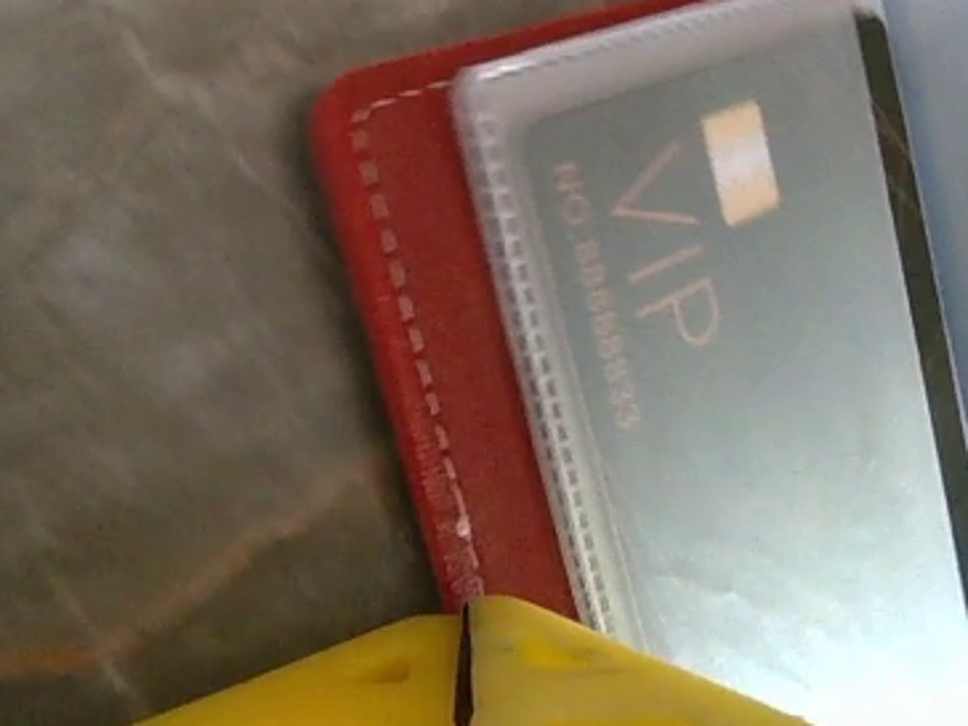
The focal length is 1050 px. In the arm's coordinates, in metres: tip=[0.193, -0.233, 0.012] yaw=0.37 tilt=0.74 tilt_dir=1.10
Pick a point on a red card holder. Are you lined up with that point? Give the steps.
Red card holder: at (389, 155)
Going straight down, the gripper lands at: (441, 647)
Gap right in the image ~ -0.009 m
Gap up in the image ~ 0.044 m
Image right, in the arm's axes = (cos(yaw), sin(yaw)) = (cos(0.37), sin(0.37)) = (0.932, 0.362)
Image up, in the arm's axes = (-sin(yaw), cos(yaw)) = (-0.362, 0.932)
Move = gap right * image right + gap up * image up = -0.009 * (0.932, 0.362) + 0.044 * (-0.362, 0.932) = (-0.024, 0.038) m
New position = tip + move = (0.193, -0.233) + (-0.024, 0.038) = (0.169, -0.195) m
Distance to move = sqrt((-0.024)**2 + 0.038**2) = 0.045 m
Lined up (within 0.02 m)? 0.045 >= 0.02, so no
